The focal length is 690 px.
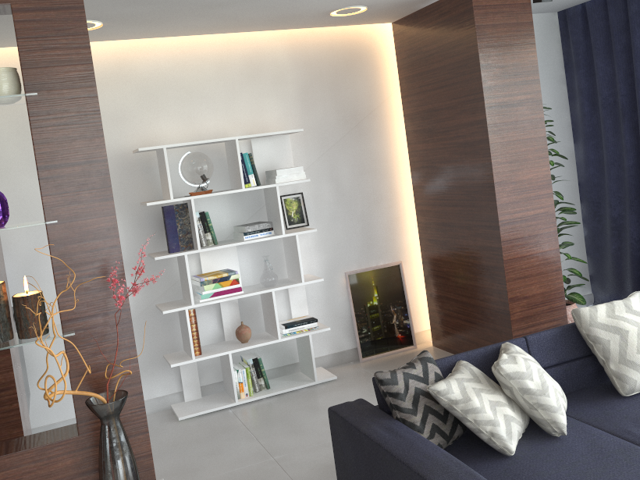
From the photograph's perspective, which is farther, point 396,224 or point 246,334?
point 396,224

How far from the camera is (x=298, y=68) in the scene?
5.10m

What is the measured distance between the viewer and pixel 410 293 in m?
5.58

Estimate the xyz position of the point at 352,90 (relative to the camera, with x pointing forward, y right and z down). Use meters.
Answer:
(5.27, 0.25, -1.16)

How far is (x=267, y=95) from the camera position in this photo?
502cm

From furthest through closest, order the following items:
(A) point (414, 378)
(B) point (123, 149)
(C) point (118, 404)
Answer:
(B) point (123, 149) → (C) point (118, 404) → (A) point (414, 378)

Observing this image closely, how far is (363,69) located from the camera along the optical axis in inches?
209

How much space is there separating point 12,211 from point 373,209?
261cm

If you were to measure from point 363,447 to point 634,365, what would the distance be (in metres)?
1.39

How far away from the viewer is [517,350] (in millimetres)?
3239

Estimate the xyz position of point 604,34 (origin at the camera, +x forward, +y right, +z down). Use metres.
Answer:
(5.43, 2.26, -1.63)

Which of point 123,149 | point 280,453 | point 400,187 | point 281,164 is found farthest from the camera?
point 400,187

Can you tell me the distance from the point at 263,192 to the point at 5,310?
3.35 meters

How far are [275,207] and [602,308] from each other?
2265mm

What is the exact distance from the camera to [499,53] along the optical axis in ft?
14.4

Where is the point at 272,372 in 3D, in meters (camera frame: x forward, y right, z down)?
(5.17, -0.35, 0.98)

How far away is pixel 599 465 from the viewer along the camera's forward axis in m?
2.69

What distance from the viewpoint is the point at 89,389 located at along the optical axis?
1823 mm

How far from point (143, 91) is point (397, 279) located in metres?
2.41

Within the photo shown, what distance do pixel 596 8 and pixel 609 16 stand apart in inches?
6.7

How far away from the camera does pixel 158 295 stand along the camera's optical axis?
190 inches

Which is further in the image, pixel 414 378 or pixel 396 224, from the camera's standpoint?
pixel 396 224

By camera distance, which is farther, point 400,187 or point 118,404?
point 400,187
